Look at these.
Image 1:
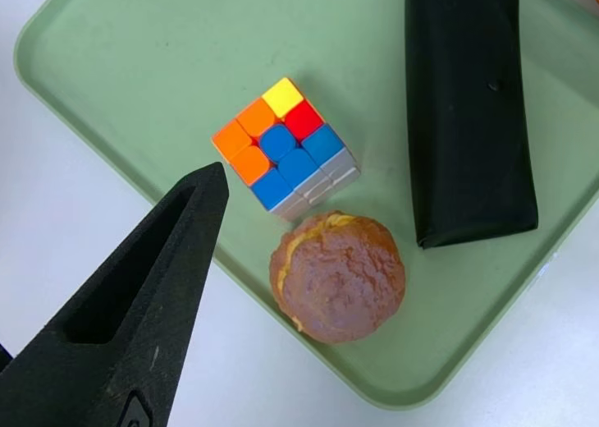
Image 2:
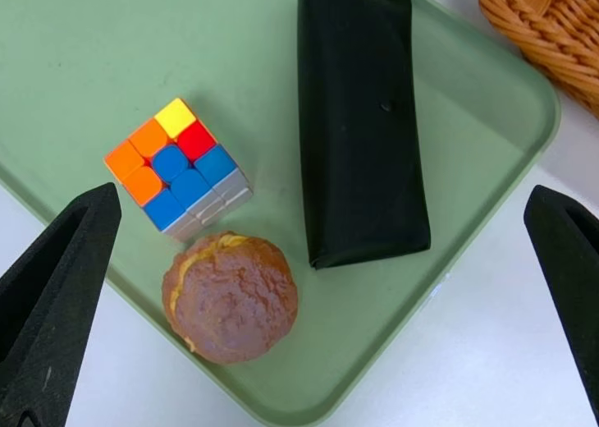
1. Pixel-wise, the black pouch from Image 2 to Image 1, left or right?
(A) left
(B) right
(B)
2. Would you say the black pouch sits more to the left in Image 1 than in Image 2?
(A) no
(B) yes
(A)
